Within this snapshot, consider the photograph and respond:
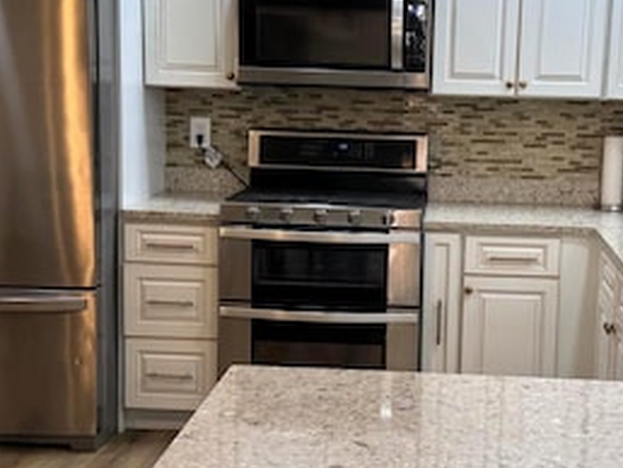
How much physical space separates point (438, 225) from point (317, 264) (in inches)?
18.3

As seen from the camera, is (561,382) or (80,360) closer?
(561,382)

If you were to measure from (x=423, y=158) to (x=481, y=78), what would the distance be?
450 mm

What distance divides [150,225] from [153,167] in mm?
460

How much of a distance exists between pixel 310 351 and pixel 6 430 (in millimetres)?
1135

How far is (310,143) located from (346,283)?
29.0 inches

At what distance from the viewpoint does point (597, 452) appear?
4.46 feet

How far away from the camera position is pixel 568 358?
3639 millimetres

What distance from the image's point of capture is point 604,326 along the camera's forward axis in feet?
10.6

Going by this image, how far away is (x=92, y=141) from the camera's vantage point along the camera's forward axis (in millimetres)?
3554

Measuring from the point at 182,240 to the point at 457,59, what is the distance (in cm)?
125

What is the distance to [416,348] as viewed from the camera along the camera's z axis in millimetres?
3663

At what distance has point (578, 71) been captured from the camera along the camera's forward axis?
3.74m

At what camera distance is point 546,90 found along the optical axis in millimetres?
3777

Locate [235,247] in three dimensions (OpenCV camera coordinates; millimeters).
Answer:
(-272, 49, 3691)

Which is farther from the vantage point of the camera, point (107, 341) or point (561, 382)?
point (107, 341)

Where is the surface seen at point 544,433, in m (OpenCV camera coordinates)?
(0.34, 0.29, 1.43)

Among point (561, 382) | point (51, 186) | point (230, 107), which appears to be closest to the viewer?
point (561, 382)

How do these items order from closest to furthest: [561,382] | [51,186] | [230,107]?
[561,382]
[51,186]
[230,107]

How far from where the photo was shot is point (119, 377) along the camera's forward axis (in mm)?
3888

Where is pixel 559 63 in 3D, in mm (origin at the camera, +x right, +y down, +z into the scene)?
(947, -650, 3747)

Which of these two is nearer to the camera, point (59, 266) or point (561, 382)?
point (561, 382)

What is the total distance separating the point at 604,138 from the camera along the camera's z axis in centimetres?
399
